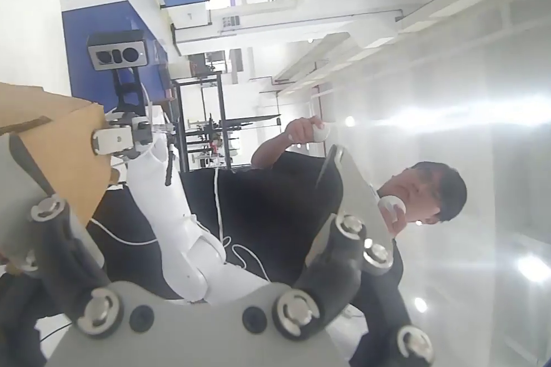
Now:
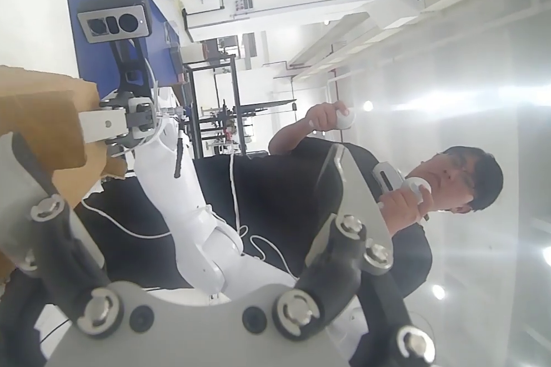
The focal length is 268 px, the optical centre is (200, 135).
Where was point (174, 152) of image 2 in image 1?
[164, 163]
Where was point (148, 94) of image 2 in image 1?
[143, 113]
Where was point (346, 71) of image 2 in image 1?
[329, 87]
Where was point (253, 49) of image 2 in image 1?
[239, 64]
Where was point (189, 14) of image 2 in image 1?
[178, 29]
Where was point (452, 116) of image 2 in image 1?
[430, 132]
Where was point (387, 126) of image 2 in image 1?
[369, 141]
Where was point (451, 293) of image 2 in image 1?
[432, 306]
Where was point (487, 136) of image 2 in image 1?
[463, 151]
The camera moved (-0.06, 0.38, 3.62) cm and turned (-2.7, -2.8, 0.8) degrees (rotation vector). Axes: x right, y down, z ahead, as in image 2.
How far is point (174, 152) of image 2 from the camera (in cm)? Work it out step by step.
In image 1: (164, 163)
Lens distortion: small
With the camera's turn undone = (164, 163) rotated by (2.7, 2.8, -0.8) degrees = (178, 151)
Shift in x = 178 - 174 = 4 px, too small to triangulate
Depth ≈ 40.4 cm
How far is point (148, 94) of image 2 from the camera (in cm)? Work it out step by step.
In image 1: (143, 113)
Lens distortion: small
With the camera's turn undone = (143, 113) rotated by (2.7, 2.8, -0.8) degrees = (156, 101)
Shift in x = 156 - 148 = 8 px, too small to triangulate
Depth ≈ 31.6 cm
